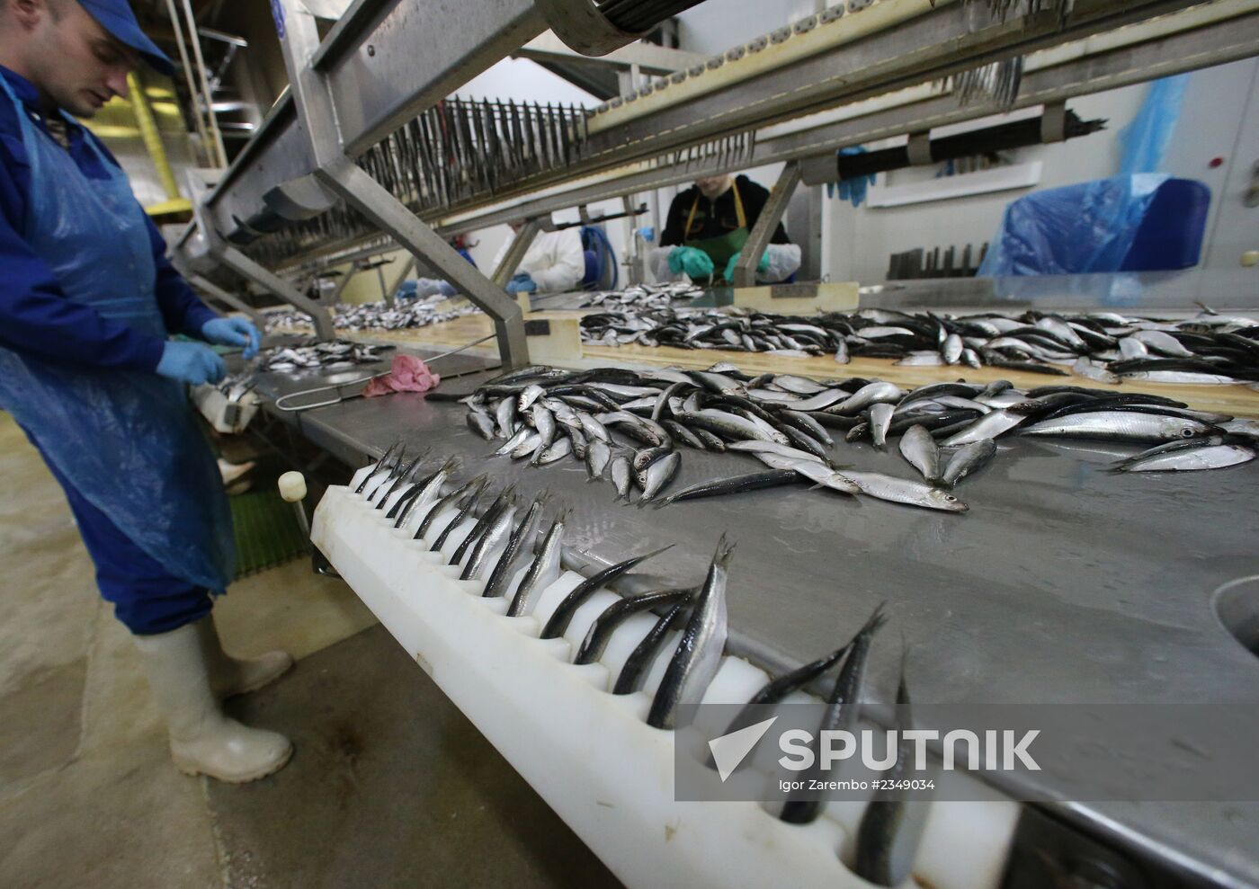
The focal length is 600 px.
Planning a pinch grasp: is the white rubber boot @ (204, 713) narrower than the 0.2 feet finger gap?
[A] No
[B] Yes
[A]
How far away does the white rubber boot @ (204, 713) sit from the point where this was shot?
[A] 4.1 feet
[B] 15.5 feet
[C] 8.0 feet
[A]
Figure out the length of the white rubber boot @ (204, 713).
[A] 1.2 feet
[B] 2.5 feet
[A]
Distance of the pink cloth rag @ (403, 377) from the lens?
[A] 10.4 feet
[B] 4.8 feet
[B]
